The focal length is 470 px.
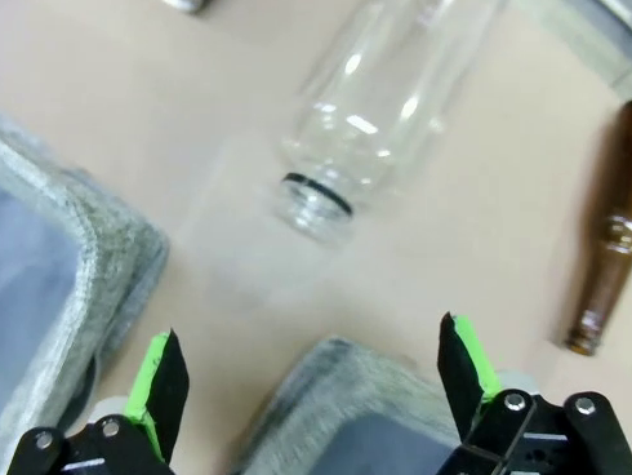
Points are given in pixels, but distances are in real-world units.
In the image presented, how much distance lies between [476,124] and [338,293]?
149 mm

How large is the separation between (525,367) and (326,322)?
0.478ft

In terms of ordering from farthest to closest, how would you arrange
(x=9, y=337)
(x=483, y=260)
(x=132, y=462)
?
1. (x=483, y=260)
2. (x=9, y=337)
3. (x=132, y=462)

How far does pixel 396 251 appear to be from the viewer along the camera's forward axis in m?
0.29

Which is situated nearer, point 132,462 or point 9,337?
point 132,462

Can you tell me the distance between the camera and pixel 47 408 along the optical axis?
0.16 m

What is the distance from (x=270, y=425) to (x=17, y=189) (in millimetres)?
199

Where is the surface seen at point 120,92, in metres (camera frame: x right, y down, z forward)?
(-0.122, -0.091, 0.267)

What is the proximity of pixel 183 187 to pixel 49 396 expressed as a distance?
0.486 feet

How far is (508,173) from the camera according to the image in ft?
1.00

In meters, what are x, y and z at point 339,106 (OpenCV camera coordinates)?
(0.015, -0.082, 0.289)

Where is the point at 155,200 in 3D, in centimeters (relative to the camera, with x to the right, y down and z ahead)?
(-9.5, -2.2, 26.6)

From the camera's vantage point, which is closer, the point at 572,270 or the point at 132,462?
the point at 132,462

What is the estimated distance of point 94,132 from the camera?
263 millimetres

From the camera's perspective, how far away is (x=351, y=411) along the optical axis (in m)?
0.17

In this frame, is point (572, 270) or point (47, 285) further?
point (572, 270)

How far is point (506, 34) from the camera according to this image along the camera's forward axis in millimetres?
317

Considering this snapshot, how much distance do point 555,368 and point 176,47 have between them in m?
0.34

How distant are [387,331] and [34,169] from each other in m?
0.21

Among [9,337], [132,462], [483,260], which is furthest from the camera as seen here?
[483,260]

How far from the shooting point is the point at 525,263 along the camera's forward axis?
11.86 inches

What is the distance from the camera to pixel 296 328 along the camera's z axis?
274 millimetres

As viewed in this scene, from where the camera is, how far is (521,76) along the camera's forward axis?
315 mm
